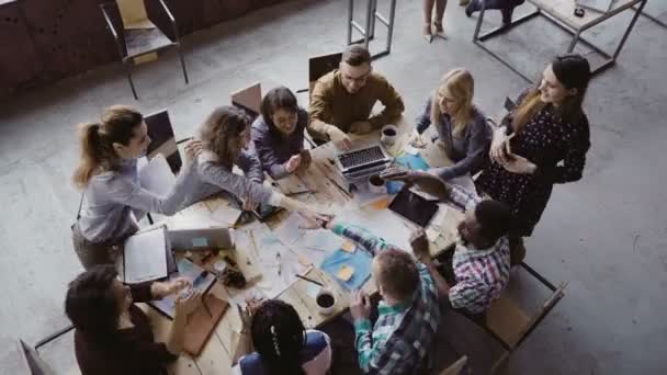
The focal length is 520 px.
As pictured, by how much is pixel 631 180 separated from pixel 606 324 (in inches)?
53.7

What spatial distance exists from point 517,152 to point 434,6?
310 centimetres

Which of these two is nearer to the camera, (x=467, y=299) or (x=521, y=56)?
(x=467, y=299)

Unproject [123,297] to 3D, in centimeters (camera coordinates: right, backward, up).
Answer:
(-80, -200, -42)

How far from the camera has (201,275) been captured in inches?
94.8

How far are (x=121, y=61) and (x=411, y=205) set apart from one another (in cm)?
332

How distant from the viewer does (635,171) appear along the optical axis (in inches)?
165

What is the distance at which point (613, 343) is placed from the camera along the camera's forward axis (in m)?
3.24

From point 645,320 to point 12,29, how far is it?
502cm

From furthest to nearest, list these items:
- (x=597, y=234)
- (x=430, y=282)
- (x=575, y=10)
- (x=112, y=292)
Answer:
1. (x=575, y=10)
2. (x=597, y=234)
3. (x=430, y=282)
4. (x=112, y=292)

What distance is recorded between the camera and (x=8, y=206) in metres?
3.71

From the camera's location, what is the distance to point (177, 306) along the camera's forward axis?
2.19 m

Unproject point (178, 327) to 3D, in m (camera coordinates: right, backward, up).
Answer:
(-0.64, -2.16, -0.58)

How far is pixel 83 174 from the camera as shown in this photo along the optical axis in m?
2.49

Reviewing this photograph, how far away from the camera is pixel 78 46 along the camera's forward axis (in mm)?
4480

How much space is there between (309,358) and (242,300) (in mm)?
467

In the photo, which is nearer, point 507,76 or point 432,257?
point 432,257

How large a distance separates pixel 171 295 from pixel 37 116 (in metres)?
2.83

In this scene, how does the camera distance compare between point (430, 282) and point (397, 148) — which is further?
point (397, 148)

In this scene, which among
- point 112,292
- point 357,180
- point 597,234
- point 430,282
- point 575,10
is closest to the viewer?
point 112,292

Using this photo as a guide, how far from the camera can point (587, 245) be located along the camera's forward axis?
3.71 metres

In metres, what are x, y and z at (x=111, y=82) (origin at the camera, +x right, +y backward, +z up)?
(-1.94, -4.58, 0.92)

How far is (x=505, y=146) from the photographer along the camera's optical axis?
2.80 metres
